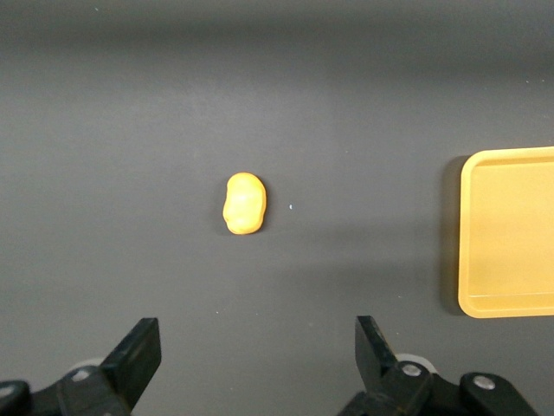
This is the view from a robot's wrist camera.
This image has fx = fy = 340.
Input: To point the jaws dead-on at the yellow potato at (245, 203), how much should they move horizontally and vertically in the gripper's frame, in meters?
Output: 0.041 meters left / 0.045 meters up
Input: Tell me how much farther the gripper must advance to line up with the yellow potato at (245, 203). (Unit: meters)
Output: about 0.336 meters
